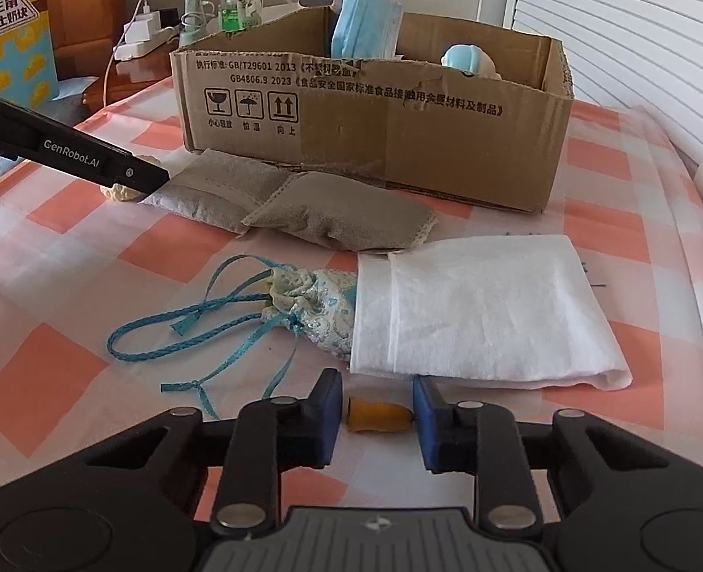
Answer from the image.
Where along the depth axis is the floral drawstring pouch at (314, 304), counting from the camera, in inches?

It's 7.1 in away.

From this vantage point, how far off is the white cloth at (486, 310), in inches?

7.0 in from the camera.

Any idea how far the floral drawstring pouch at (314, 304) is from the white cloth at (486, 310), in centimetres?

They're about 6.9 cm apart.

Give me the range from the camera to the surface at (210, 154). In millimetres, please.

I'd estimate 287 mm.

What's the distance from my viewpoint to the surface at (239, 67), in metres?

It's 0.252 m away.

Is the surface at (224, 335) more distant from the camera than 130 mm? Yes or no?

yes

